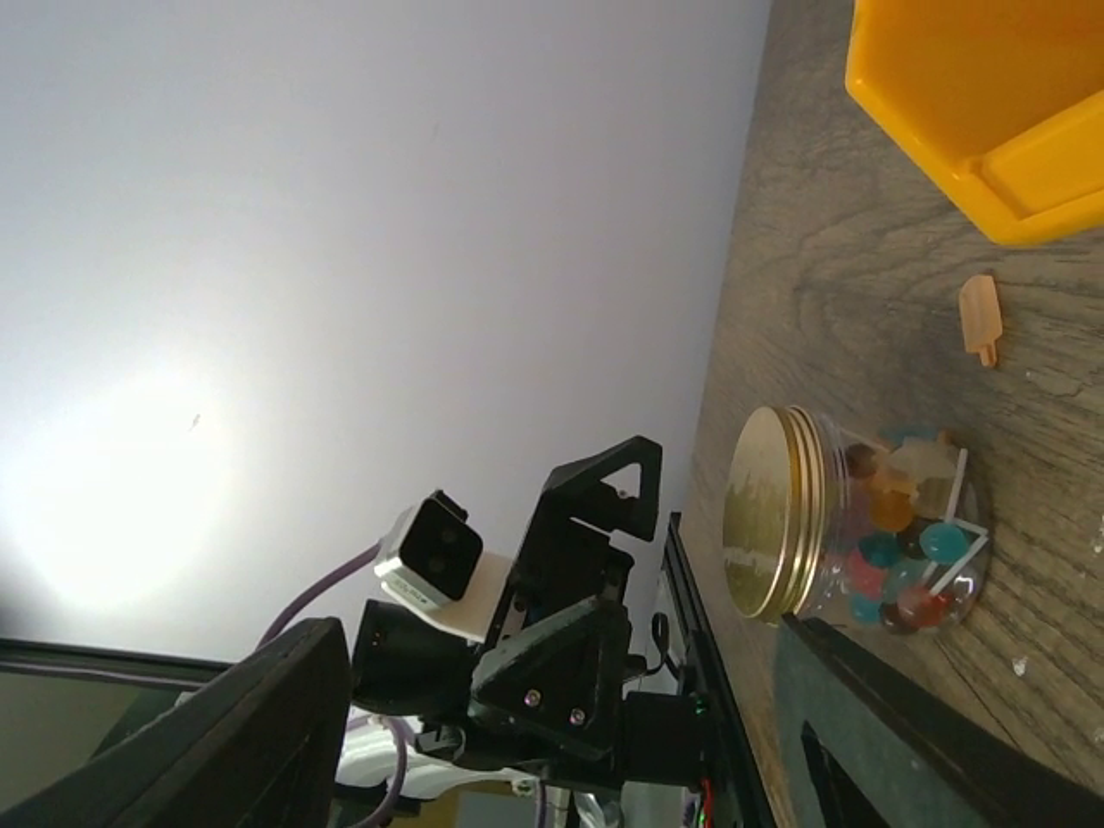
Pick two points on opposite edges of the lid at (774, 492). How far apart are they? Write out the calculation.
True size ≈ 7.7 cm
Opposite edges: (774, 407), (774, 621)
Apparent size = 621 - 407 = 214 px
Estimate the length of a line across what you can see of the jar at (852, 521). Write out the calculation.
True size ≈ 9.6 cm
Opposite edges: (726, 509), (987, 534)
Apparent size = √((987 - 726)² + (534 - 509)²) = 262 px
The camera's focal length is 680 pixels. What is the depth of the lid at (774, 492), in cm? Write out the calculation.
Distance from the camera = focal length · true size / apparent size = 680 · 7.7 / 214 = 24.5 cm
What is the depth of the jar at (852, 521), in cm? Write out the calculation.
Distance from the camera = focal length · true size / apparent size = 680 · 9.6 / 262 = 24.9 cm
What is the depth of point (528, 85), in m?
0.654
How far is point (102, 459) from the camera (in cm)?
77.9
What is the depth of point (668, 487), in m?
0.774
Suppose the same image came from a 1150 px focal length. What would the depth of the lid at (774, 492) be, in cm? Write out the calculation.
Distance from the camera = focal length · true size / apparent size = 1150 · 7.7 / 214 = 41.4 cm
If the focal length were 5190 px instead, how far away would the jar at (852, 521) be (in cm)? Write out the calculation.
Distance from the camera = focal length · true size / apparent size = 5190 · 9.6 / 262 = 190.2 cm
